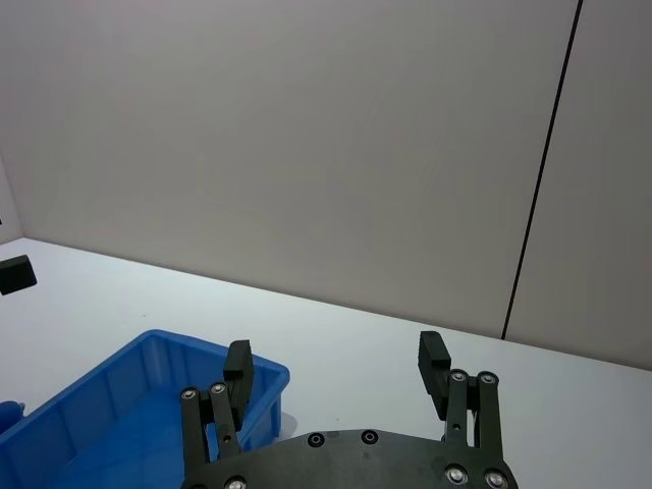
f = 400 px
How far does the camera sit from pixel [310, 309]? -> 0.622 metres
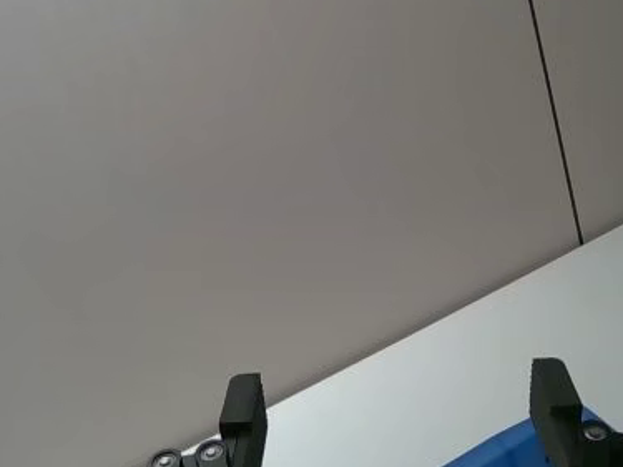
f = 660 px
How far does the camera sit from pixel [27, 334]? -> 0.514 metres
